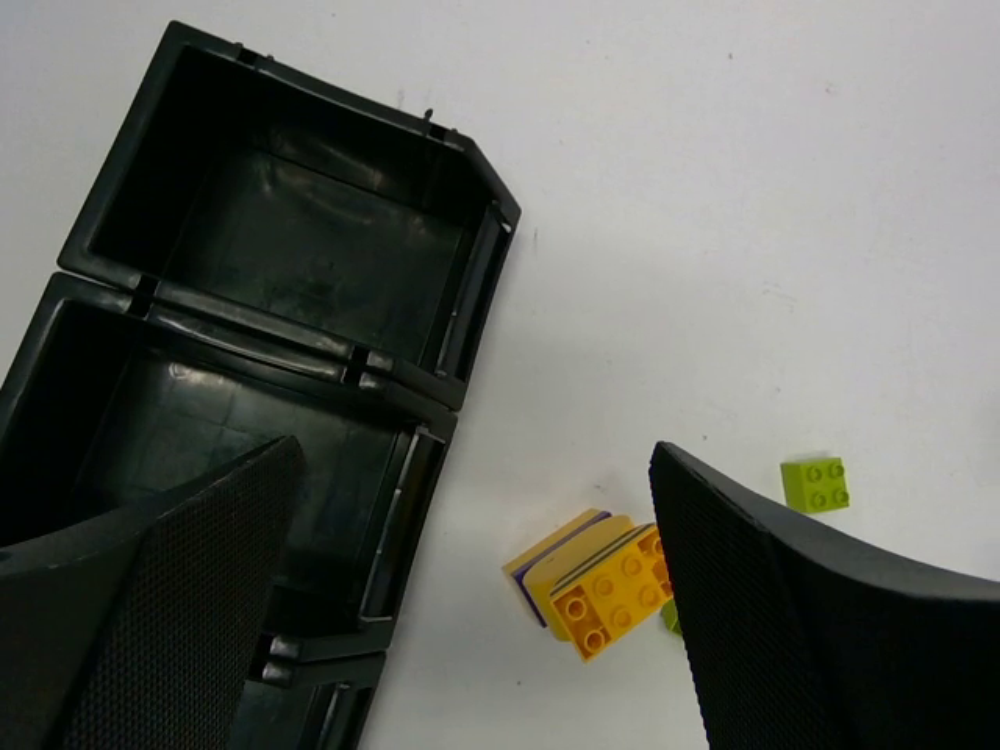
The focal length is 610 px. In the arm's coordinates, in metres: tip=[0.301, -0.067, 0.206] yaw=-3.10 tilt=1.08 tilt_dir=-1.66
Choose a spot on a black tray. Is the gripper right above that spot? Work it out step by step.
Black tray: at (266, 199)
Going straight down, the gripper lands at: (410, 470)
Error right in the picture ≈ -0.082 m
Error up in the picture ≈ 0.148 m
Picture right, in the arm's axes = (cos(yaw), sin(yaw)) = (cos(-3.10), sin(-3.10)) = (-0.999, -0.042)
Picture up, in the arm's axes = (-sin(yaw), cos(yaw)) = (0.042, -0.999)
Move = error right × picture right + error up × picture up = -0.082 × (-0.999, -0.042) + 0.148 × (0.042, -0.999) = (0.088, -0.144) m
New position = tip + move = (0.301, -0.067) + (0.088, -0.144) = (0.389, -0.211) m
Distance to move = √(0.088² + (-0.144)²) = 0.169 m
Lined up (within 0.02 m)? 0.169 ≥ 0.02, so no
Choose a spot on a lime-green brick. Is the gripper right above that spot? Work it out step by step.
Lime-green brick: at (814, 483)
Going straight down, the gripper lands at: (410, 470)
Error right in the picture ≈ 0.250 m
Error up in the picture ≈ -0.001 m
Picture right, in the arm's axes = (cos(yaw), sin(yaw)) = (cos(-3.10), sin(-3.10)) = (-0.999, -0.042)
Picture up, in the arm's axes = (-sin(yaw), cos(yaw)) = (0.042, -0.999)
Move = error right × picture right + error up × picture up = 0.250 × (-0.999, -0.042) + (-0.001) × (0.042, -0.999) = (-0.250, -0.010) m
New position = tip + move = (0.301, -0.067) + (-0.250, -0.010) = (0.051, -0.077) m
Distance to move = √((-0.250)² + (-0.010)²) = 0.250 m
Lined up (within 0.02 m)? 0.250 ≥ 0.02, so no
